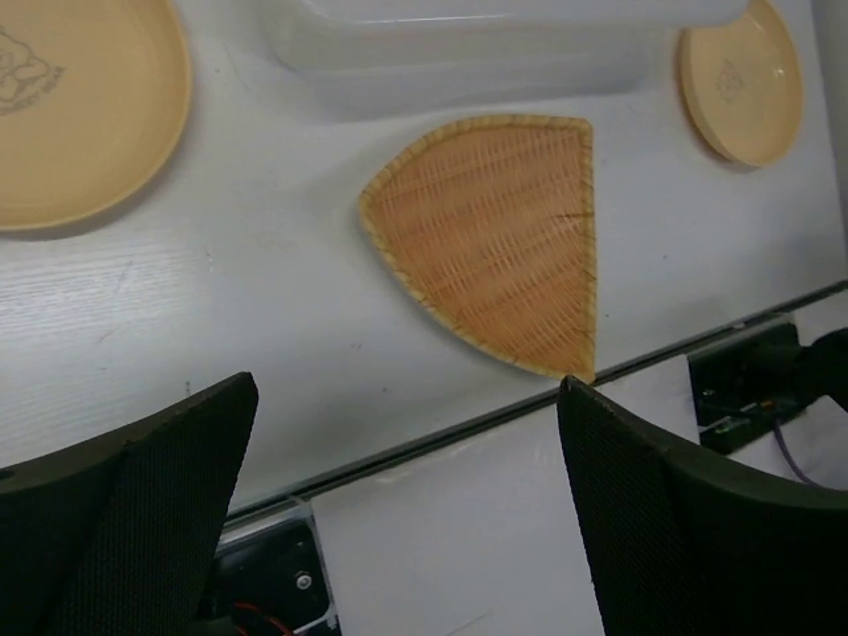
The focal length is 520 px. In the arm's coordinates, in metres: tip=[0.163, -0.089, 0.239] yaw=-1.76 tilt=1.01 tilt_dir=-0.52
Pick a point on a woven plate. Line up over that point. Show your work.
Woven plate: at (478, 215)
Where the gripper would land: (265, 360)
Error right in the picture ≈ 0.167 m
Error up in the picture ≈ 0.117 m
Picture right, in the arm's axes = (cos(yaw), sin(yaw)) = (cos(-1.76), sin(-1.76)) = (-0.188, -0.982)
Picture up, in the arm's axes = (-sin(yaw), cos(yaw)) = (0.982, -0.188)
Move = error right · picture right + error up · picture up = 0.167 · (-0.188, -0.982) + 0.117 · (0.982, -0.188) = (0.083, -0.186) m
New position = tip + move = (0.163, -0.089) + (0.083, -0.186) = (0.246, -0.275) m
Distance to move = √(0.083² + (-0.186)²) = 0.204 m
Already lined up (within 0.02 m)? 0.204 ≥ 0.02, so no
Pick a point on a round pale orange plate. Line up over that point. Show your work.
Round pale orange plate: at (96, 72)
Where the gripper would land: (265, 360)
Error right in the picture ≈ -0.106 m
Error up in the picture ≈ 0.175 m
Picture right, in the arm's axes = (cos(yaw), sin(yaw)) = (cos(-1.76), sin(-1.76)) = (-0.188, -0.982)
Picture up, in the arm's axes = (-sin(yaw), cos(yaw)) = (0.982, -0.188)
Move = error right · picture right + error up · picture up = -0.106 · (-0.188, -0.982) + 0.175 · (0.982, -0.188) = (0.192, 0.071) m
New position = tip + move = (0.163, -0.089) + (0.192, 0.071) = (0.355, -0.018) m
Distance to move = √(0.192² + 0.071²) = 0.205 m
Already lined up (within 0.02 m)? 0.205 ≥ 0.02, so no
